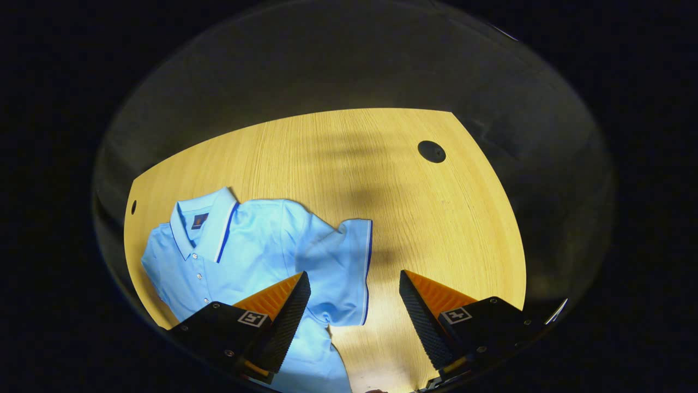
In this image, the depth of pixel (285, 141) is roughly 11 in.
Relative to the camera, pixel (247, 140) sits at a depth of 12 in.
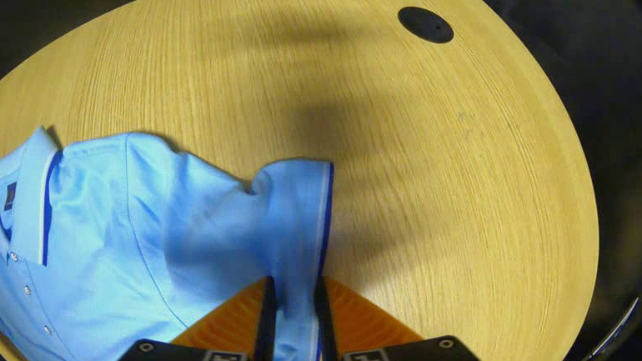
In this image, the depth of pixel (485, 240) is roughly 6 in.
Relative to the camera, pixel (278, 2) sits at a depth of 7 in.
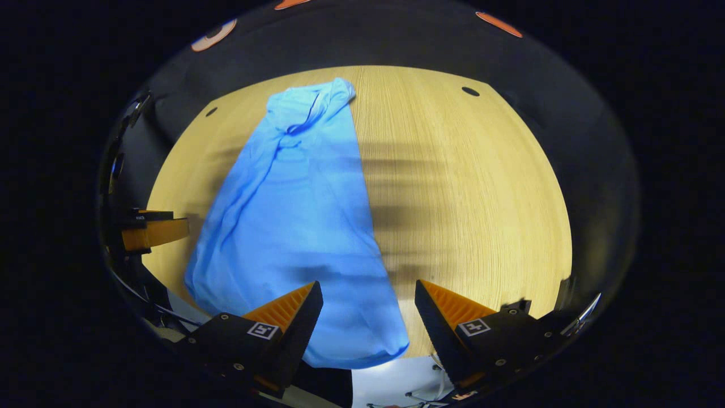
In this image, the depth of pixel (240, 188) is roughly 9 in.
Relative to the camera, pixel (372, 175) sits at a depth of 9 in.
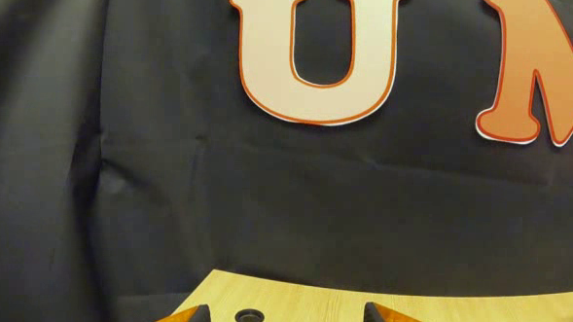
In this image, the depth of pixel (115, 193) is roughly 23 in.
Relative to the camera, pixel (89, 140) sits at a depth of 21 in.
